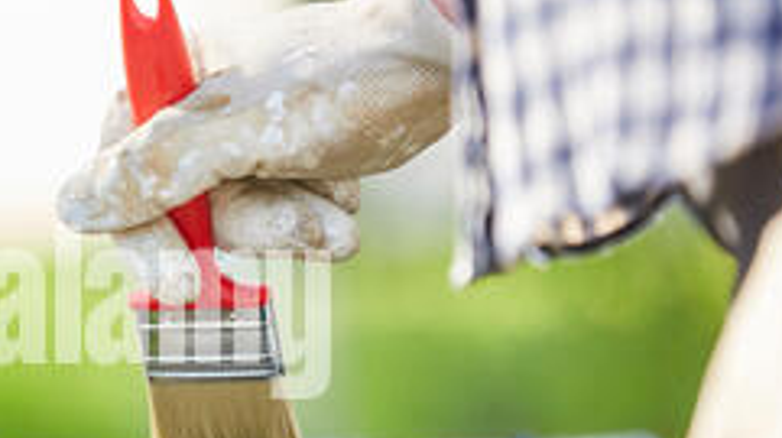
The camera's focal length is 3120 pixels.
**Measure the width of the white work glove @ (274, 131) from the image. I need it in m. Roughly is fine. Tell me briefly.**
It's about 0.1 m across.

